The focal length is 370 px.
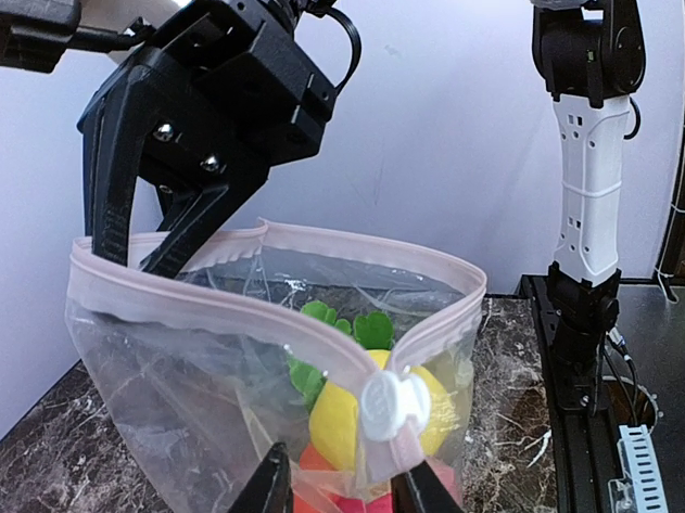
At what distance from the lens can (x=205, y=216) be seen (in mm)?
127

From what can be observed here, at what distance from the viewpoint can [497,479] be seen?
0.995 feet

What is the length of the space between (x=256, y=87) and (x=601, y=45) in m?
0.272

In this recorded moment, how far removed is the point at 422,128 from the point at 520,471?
1.646 feet

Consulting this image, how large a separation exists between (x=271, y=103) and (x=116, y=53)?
0.065 meters

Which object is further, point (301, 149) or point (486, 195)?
point (486, 195)

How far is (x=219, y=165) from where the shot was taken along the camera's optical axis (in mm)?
127

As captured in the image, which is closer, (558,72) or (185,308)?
(185,308)

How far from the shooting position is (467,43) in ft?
1.595

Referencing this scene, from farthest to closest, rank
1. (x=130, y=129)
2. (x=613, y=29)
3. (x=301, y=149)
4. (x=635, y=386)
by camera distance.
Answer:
(x=635, y=386) → (x=613, y=29) → (x=301, y=149) → (x=130, y=129)

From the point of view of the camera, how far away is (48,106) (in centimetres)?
44.9

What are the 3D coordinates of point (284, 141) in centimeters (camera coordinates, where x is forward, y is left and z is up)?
(12.9, 2.1, 4.1)

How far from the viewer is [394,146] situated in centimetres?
59.7

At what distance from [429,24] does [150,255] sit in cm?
54.8

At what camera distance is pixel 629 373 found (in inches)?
14.48

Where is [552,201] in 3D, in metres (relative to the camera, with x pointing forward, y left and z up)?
(0.562, -0.356, 0.094)

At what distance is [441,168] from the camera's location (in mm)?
592

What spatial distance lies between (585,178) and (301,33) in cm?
48.8

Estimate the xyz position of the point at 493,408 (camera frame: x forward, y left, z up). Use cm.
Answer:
(38.7, -17.7, -17.7)

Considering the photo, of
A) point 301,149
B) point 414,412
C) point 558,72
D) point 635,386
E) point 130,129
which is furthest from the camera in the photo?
point 635,386

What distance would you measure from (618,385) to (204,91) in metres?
0.520

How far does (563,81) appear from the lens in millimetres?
260

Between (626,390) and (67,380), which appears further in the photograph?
(67,380)
